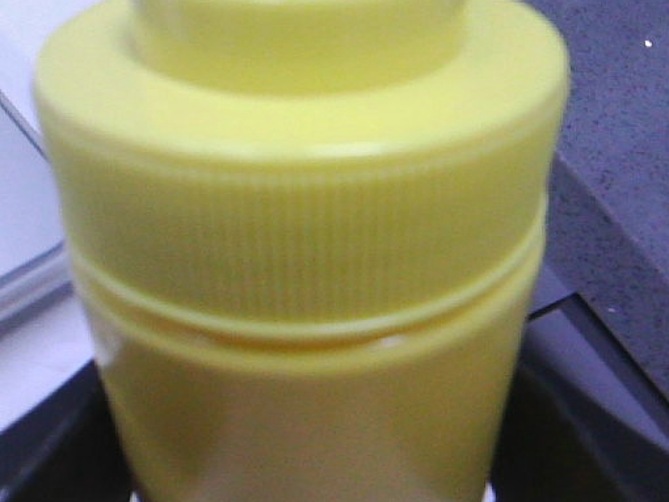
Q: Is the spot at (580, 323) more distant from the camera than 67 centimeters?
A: nope
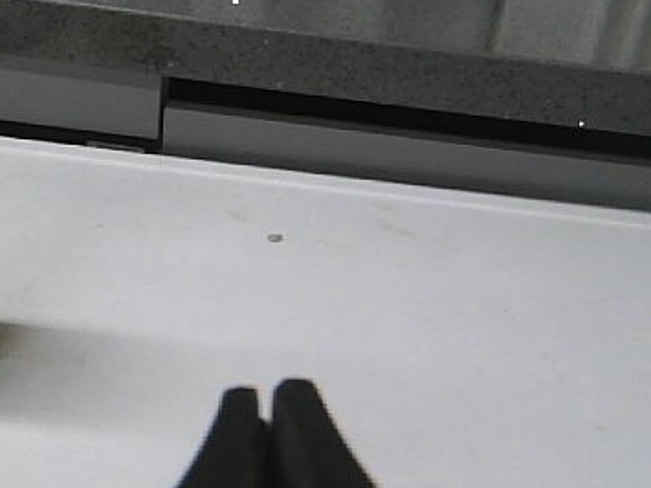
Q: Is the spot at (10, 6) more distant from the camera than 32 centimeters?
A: yep
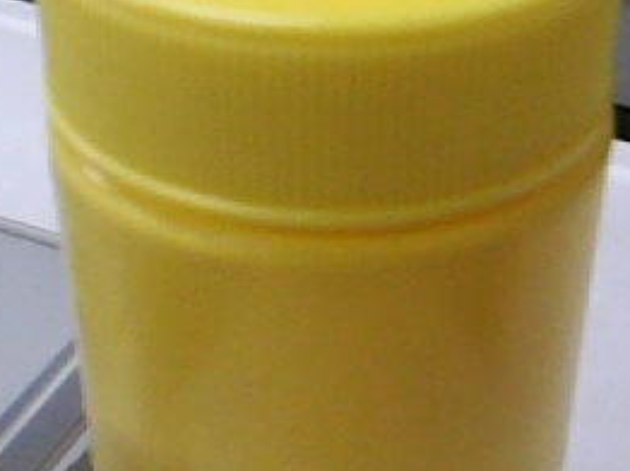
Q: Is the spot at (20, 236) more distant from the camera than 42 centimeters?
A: nope
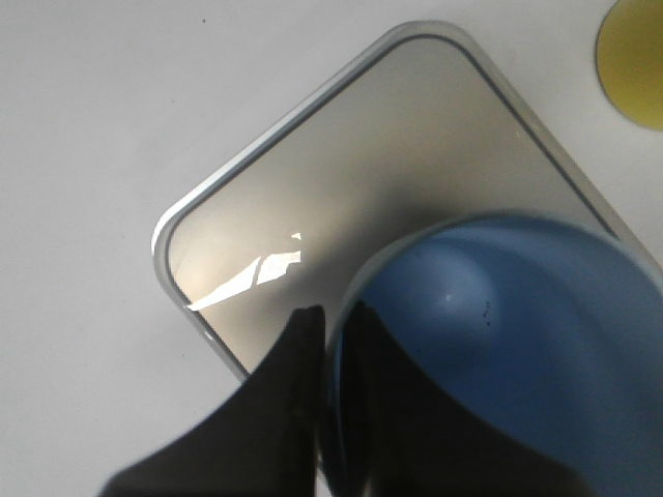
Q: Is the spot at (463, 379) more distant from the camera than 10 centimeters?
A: yep
